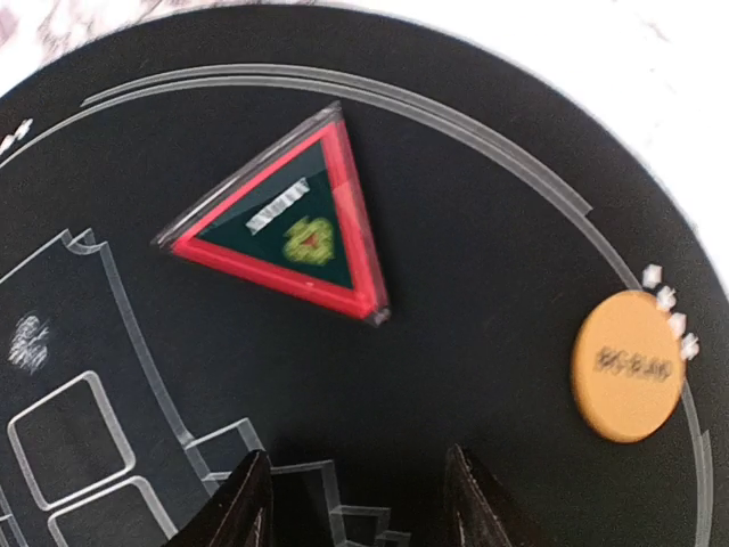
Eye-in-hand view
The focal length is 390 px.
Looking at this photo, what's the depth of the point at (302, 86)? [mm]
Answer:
130
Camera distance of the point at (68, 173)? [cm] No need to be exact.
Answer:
12
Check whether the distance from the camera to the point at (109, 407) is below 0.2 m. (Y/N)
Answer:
Y
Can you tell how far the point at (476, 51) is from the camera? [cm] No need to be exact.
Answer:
14
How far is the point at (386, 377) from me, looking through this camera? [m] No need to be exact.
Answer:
0.10
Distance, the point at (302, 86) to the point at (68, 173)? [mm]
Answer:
94
